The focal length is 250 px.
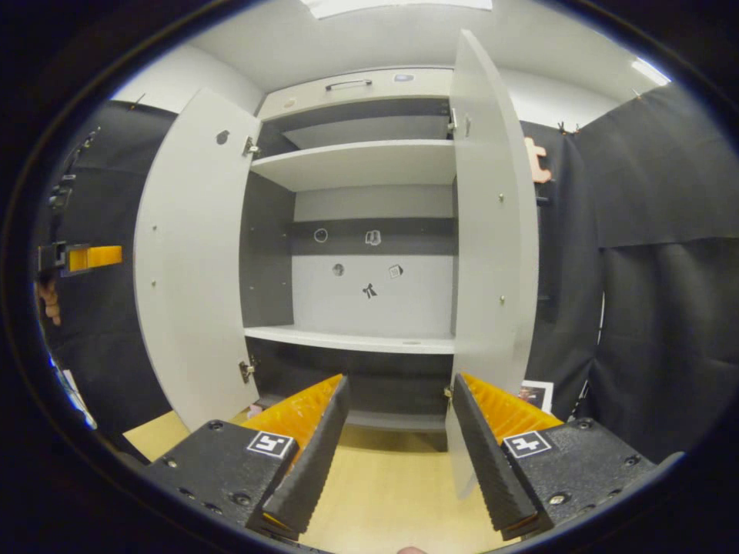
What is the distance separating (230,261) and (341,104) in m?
0.467

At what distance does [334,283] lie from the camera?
76.4cm

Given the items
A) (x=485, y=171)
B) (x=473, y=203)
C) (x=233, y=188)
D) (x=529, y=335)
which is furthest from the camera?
(x=233, y=188)

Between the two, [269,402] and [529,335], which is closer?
[529,335]

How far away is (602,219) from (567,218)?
0.187 meters

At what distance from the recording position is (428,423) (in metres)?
0.489

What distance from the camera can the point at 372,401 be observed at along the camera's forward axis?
1.953ft

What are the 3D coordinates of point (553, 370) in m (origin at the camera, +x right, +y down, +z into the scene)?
(0.830, 0.489, 0.824)

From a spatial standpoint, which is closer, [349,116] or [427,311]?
[349,116]

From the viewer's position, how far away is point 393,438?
0.564 m

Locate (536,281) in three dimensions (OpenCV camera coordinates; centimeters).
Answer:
(12.1, 0.3, 15.0)

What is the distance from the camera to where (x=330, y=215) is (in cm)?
74.3

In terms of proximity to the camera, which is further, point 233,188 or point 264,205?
point 264,205

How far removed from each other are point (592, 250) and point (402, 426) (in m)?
1.078

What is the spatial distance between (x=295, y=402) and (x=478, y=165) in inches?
12.45

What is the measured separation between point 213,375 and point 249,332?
146 mm

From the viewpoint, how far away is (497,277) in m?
0.206

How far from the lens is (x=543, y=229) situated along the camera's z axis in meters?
0.818

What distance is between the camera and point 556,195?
0.795 m

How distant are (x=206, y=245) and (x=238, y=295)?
0.506ft

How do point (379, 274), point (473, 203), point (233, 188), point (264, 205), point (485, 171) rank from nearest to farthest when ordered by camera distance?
point (485, 171) < point (473, 203) < point (233, 188) < point (264, 205) < point (379, 274)

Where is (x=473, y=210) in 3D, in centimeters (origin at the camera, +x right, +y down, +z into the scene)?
(13.7, -10.2, 29.8)

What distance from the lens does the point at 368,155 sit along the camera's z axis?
45.6 cm
